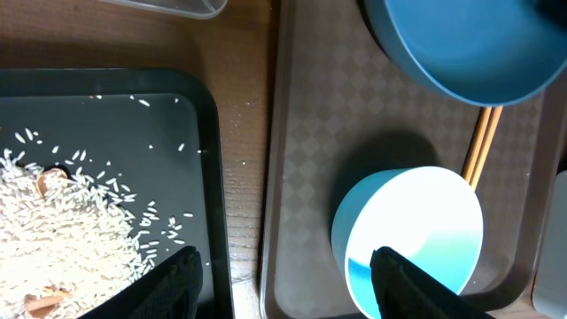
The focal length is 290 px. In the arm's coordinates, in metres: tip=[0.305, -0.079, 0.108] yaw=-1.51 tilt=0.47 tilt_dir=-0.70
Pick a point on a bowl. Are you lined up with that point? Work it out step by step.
Bowl: pixel (416, 222)
Spot straight below the gripper: (231, 188)
Gap right in the image ≈ 0.158 m
Gap up in the image ≈ -0.039 m
Image right, in the arm's axes = (cos(yaw), sin(yaw)) = (cos(-1.51), sin(-1.51)) = (0.061, -0.998)
Image up, in the arm's axes = (-sin(yaw), cos(yaw)) = (0.998, 0.061)
Move = gap right * image right + gap up * image up = 0.158 * (0.061, -0.998) + (-0.039) * (0.998, 0.061) = (-0.029, -0.160) m
New position = tip + move = (0.305, -0.079) + (-0.029, -0.160) = (0.276, -0.239) m
Length of the move = sqrt((-0.029)^2 + (-0.160)^2) = 0.163 m
Lined up (within 0.02 m)? 0.163 >= 0.02, so no
